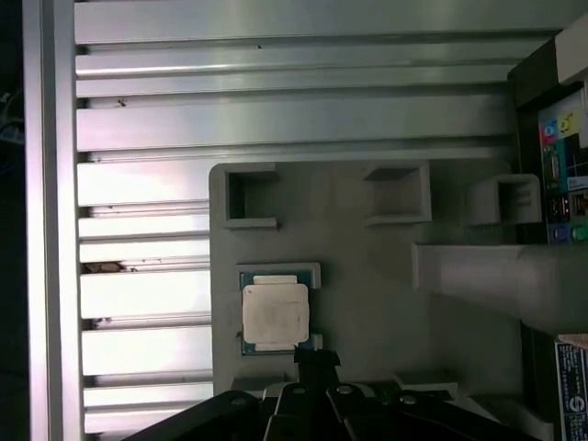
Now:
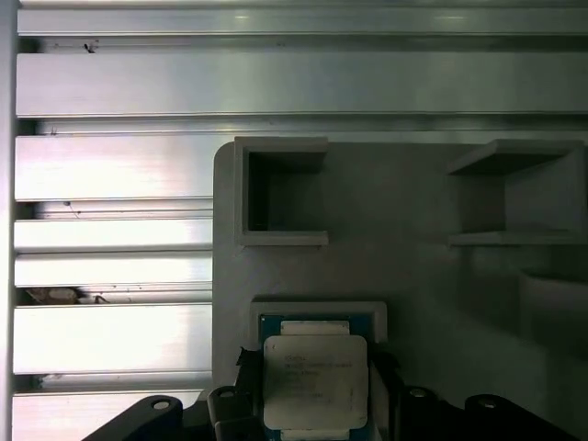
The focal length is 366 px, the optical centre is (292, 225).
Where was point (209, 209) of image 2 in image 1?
[207, 207]
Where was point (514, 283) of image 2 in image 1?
[406, 249]
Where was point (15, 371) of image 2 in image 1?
[82, 316]
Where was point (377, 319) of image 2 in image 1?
[314, 273]
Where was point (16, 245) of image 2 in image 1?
[80, 235]
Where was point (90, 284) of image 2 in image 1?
[127, 259]
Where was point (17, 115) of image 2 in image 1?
[78, 149]
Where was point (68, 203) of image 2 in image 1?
[111, 207]
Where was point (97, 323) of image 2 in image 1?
[134, 285]
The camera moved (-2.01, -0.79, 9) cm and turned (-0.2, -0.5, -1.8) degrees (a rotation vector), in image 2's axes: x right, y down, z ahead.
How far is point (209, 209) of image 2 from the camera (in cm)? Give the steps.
Match in image 1: (207, 207)
Lens distortion: small
With the camera's turn undone = (207, 207) rotated by (0.2, 0.5, 1.8) degrees = (211, 203)
Disparity in y = 203 - 209 = -6 px, too small to triangulate
Depth ≈ 17.1 cm
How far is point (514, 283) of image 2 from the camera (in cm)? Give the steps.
Match in image 1: (406, 249)
Lens distortion: small
With the camera's turn undone = (406, 249) rotated by (0.2, 0.5, 1.8) degrees = (409, 251)
Disparity in x = 409 - 514 = -105 px
Pixels from centre = 409 - 292 = 117 px
Depth = (focal length * move right - pixels from centre * move ahead) / disparity = (366 * (-2.01) - 117 * 9) / (-105) = (-735.66 - 1053) / (-105) = -1788.66 / (-105) = 17.0 cm
